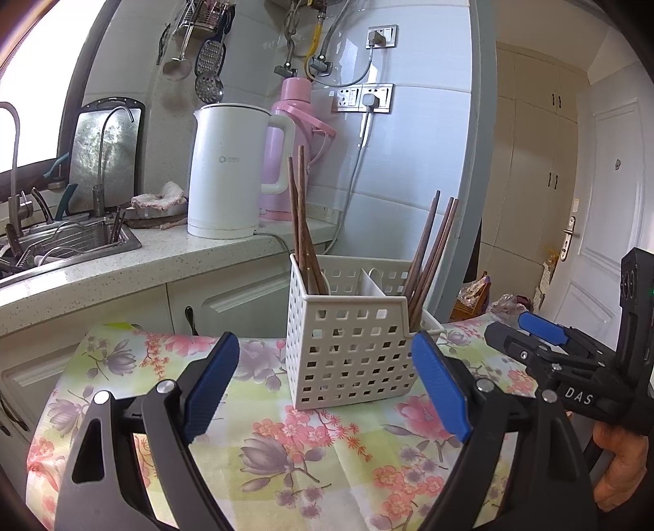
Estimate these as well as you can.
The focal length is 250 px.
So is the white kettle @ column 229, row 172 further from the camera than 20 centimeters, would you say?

yes

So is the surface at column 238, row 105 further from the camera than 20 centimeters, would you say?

yes

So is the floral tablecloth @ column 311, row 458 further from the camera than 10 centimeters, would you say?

yes

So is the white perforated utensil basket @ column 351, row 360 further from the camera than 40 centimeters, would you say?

no

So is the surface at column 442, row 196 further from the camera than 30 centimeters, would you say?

yes

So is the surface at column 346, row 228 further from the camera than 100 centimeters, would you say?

no

